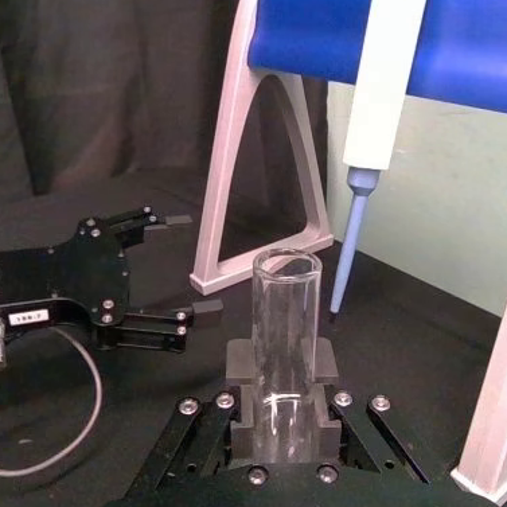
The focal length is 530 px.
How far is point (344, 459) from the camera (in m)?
0.138
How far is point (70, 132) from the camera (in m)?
0.748
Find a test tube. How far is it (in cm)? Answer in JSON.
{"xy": [285, 280], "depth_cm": 13.6}
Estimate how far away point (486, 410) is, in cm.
28.2
